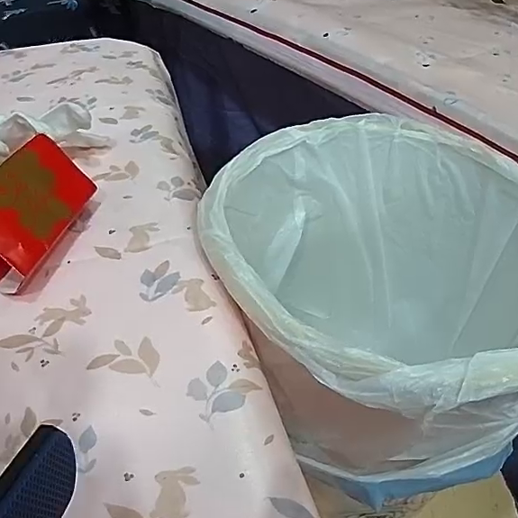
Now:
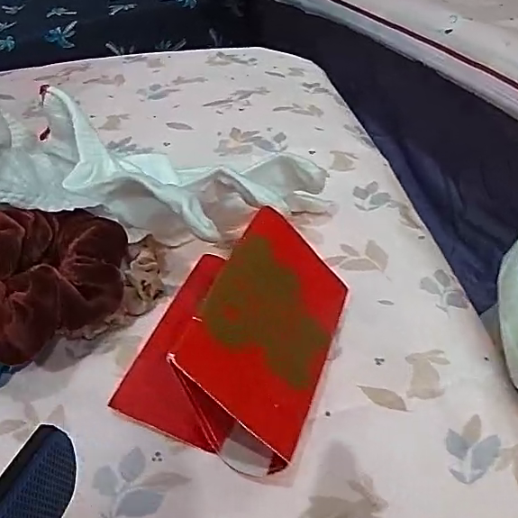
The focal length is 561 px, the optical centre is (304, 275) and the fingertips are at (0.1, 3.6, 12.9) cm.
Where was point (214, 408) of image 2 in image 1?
out of view
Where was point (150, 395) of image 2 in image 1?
out of view
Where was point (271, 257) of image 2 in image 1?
[37, 162]
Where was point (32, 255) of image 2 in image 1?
out of view
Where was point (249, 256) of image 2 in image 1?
[20, 160]
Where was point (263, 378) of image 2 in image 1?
[15, 230]
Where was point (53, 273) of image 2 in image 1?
out of view
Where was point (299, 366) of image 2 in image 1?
[43, 226]
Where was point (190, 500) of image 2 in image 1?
out of view
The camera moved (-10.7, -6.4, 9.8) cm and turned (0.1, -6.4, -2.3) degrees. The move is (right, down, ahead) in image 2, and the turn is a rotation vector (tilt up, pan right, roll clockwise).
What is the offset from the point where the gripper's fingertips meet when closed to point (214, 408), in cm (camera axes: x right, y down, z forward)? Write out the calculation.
In image 1: out of view, so can't triangulate
Estimated depth ≈ 18.5 cm
Right of the camera = (x − centre x) × depth ÷ focal length = (214 − 304) × 18.5 ÷ 561 = -3.0 cm
Down from the camera = (y − centre y) × depth ÷ focal length = (408 − 275) × 18.5 ÷ 561 = 4.4 cm
Offset = (right, down, depth) − fingertips = (-3.0, 4.4, 18.5) − (0.1, 3.6, 12.9) = (-3.1, 0.8, 5.6) cm
Would closing now pinch that exact spot? no
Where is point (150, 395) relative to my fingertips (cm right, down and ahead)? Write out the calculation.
In image 1: out of view, so can't triangulate
Estimated depth ≈ 20.4 cm
Right of the camera ≈ -5.8 cm
Down from the camera ≈ 4.5 cm
Offset = (right, down, depth) − fingertips = (-5.8, 4.5, 20.4) − (0.1, 3.6, 12.9) = (-5.9, 0.9, 7.5) cm
Would closing now pinch that exact spot? no
